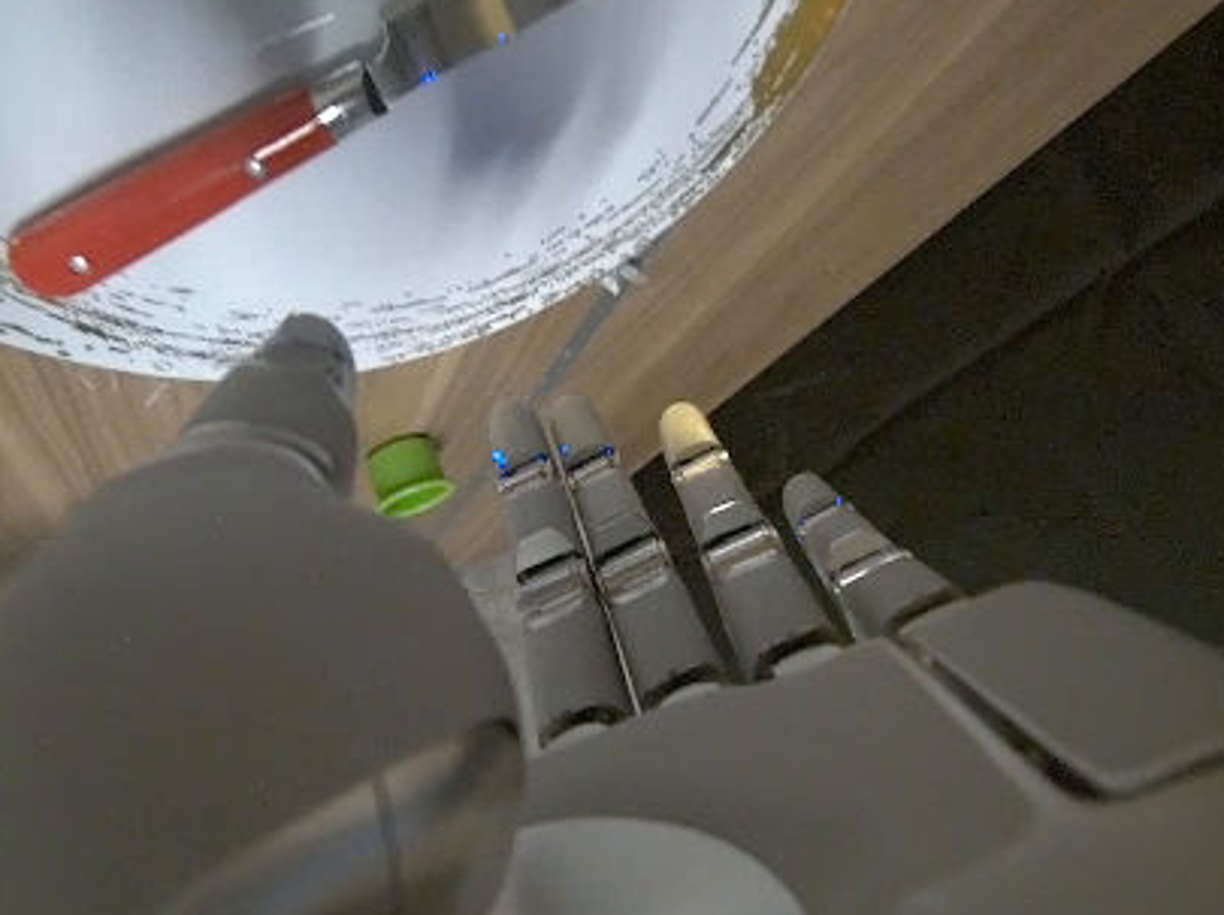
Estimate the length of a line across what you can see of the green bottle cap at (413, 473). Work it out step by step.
Actual size ≈ 4.3 cm
Edge pixels: (371, 490), (439, 464)
Size in pixels = √((439 − 371)² + (490 − 464)²) = 73 px
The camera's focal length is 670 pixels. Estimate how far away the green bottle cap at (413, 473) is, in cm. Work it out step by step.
Depth = focal length × actual size / size in pixels = 670 × 4.3 / 73 = 39.5 cm
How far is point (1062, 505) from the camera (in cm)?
44.0
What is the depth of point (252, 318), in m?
0.229
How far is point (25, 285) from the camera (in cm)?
17.1
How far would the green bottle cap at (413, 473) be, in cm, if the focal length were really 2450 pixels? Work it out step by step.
Depth = focal length × actual size / size in pixels = 2450 × 4.3 / 73 = 144.3 cm
